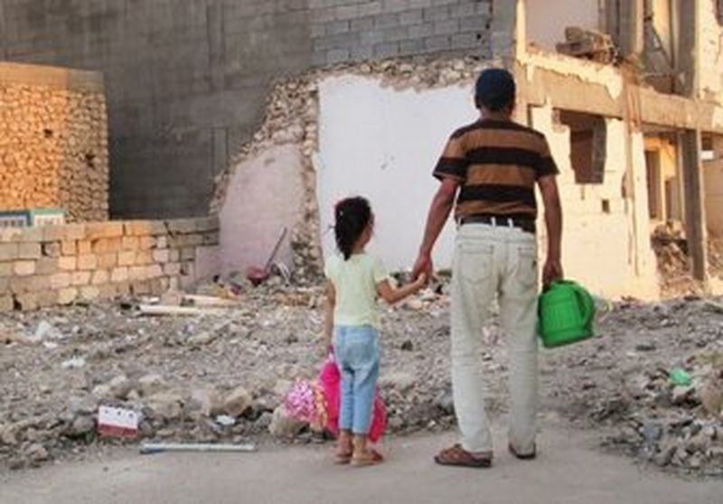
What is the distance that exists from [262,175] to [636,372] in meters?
8.74

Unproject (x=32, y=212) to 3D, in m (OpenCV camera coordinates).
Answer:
(-4.22, -0.51, 13.55)

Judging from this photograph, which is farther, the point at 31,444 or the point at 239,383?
the point at 239,383

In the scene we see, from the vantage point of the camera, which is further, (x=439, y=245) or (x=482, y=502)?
(x=439, y=245)

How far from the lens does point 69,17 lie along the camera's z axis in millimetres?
16766

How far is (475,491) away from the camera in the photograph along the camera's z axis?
4.41 metres

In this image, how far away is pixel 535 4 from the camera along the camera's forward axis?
18.1 metres

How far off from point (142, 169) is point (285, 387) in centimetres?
995

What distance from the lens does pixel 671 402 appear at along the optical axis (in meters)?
5.64

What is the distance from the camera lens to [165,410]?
624cm

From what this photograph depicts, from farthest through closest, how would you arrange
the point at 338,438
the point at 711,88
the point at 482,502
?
the point at 711,88
the point at 338,438
the point at 482,502

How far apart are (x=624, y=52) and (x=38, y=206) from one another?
9272 millimetres

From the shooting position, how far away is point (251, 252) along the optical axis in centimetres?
1465

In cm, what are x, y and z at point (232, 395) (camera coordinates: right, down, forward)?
(-78, 86, 636)

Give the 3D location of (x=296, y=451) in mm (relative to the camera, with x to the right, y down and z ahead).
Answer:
(-337, 1040, 5504)

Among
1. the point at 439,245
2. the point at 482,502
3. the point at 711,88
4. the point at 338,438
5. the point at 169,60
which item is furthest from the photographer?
the point at 711,88

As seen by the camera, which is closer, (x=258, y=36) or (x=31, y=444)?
(x=31, y=444)

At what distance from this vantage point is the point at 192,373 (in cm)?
820

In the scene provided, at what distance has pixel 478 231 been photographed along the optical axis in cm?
476

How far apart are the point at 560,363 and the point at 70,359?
4.24 m

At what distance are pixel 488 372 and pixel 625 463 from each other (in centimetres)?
244

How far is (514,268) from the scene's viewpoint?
475 cm

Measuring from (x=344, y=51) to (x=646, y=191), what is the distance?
20.5ft
